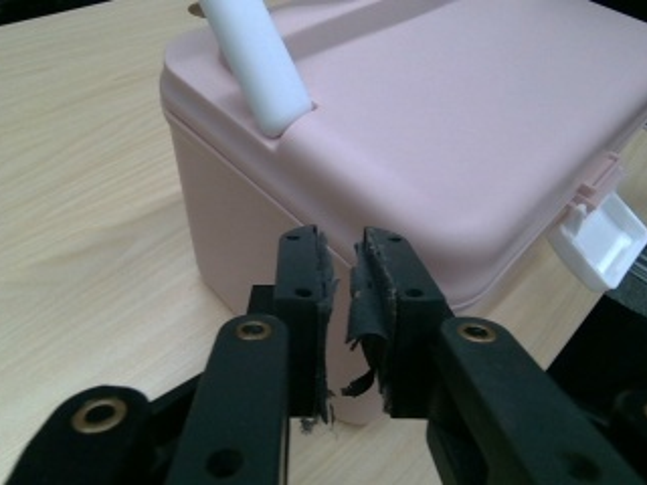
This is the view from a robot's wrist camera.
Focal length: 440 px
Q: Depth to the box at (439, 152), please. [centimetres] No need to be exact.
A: ~14 cm
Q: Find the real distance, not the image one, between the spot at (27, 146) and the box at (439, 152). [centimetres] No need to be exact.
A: ~34 cm
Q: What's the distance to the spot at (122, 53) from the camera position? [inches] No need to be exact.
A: ~17 in
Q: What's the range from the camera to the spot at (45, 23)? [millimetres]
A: ~470 mm
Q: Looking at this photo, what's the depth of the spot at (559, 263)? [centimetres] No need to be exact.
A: ~32 cm
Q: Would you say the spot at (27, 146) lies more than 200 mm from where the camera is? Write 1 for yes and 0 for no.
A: 1
